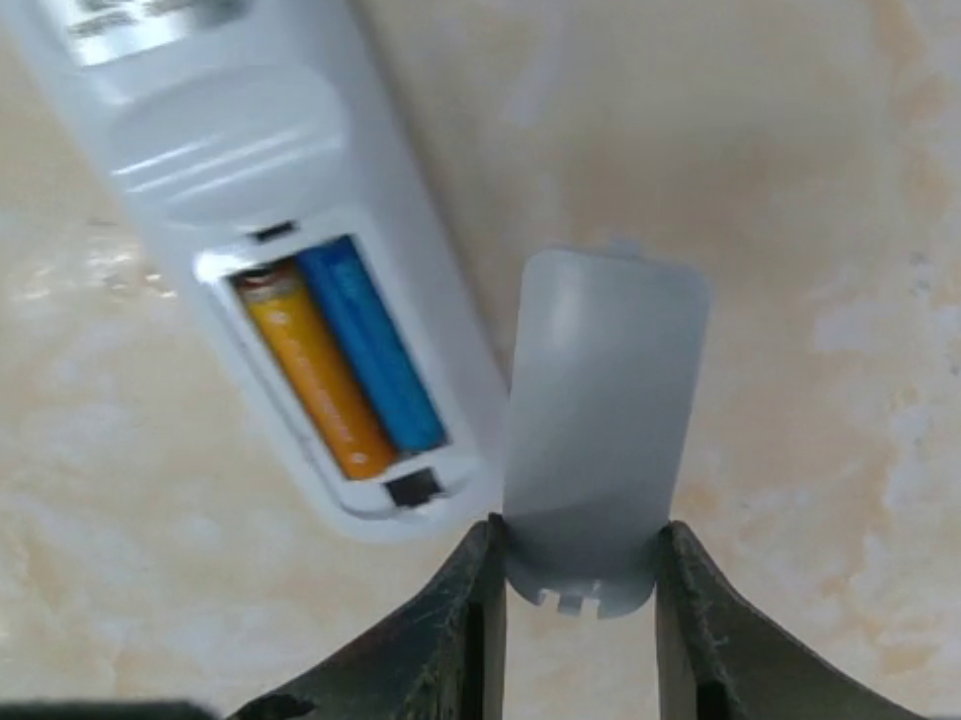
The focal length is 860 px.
Input: If the orange battery at (x=273, y=293) were pushed to the left in the image, would it end up nearer the photo's centre?
Output: no
Input: If the left and right halves of the photo were swapped, would the blue battery at (x=333, y=266) end up in the left half?
Output: no
